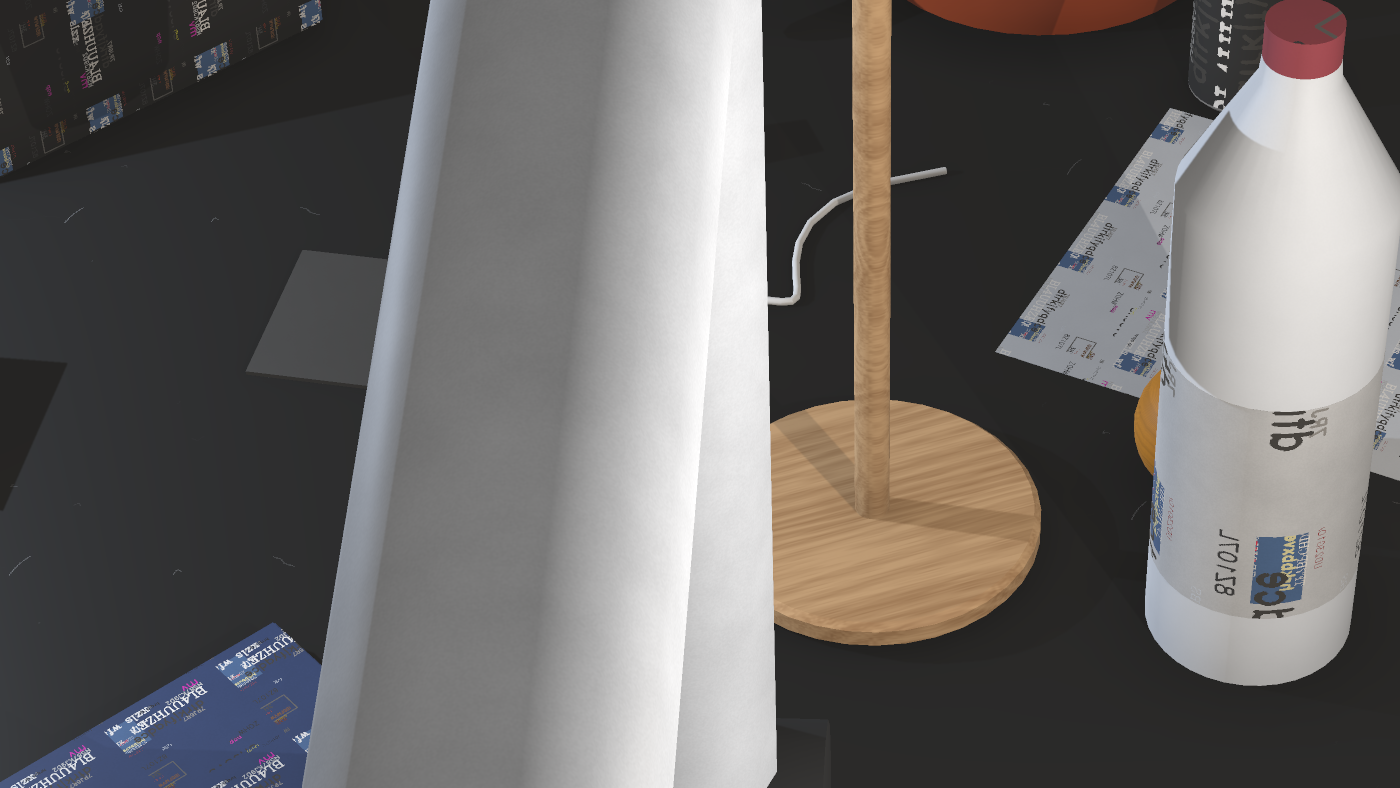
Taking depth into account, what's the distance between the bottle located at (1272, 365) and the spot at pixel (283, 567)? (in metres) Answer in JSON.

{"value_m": 0.46}

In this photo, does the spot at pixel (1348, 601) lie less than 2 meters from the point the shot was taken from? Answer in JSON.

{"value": true}

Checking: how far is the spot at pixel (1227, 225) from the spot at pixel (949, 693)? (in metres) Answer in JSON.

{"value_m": 0.26}

